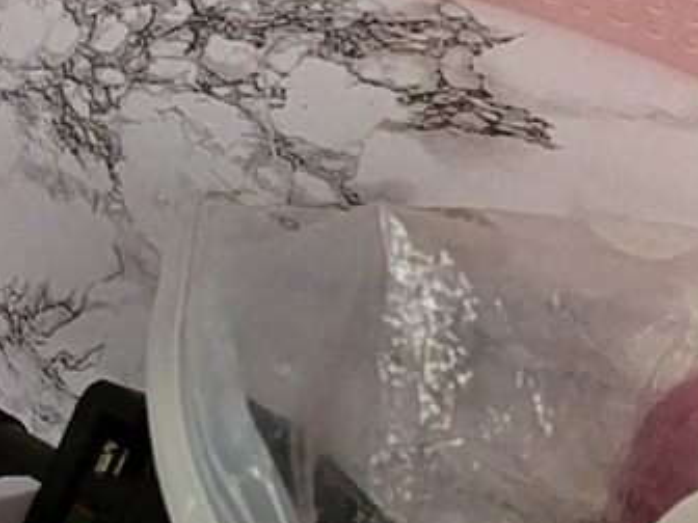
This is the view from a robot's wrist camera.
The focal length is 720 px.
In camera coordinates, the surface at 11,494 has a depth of 12.4 cm.
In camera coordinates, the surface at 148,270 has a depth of 30.7 cm.
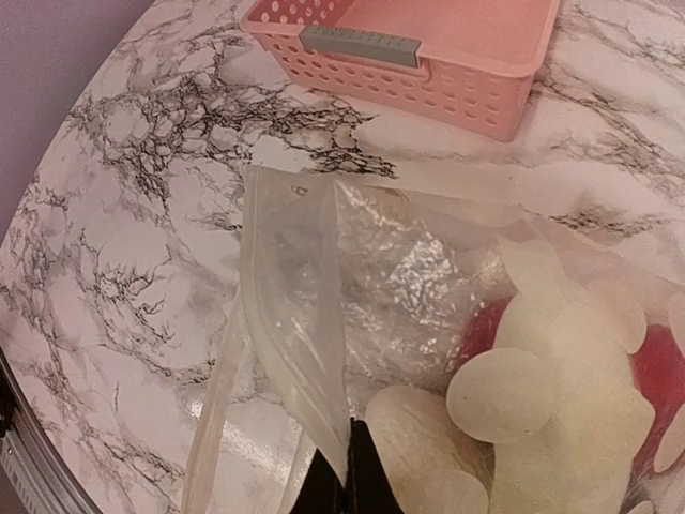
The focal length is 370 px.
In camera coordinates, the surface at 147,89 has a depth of 38.9 cm.
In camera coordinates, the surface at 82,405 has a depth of 28.0 cm.
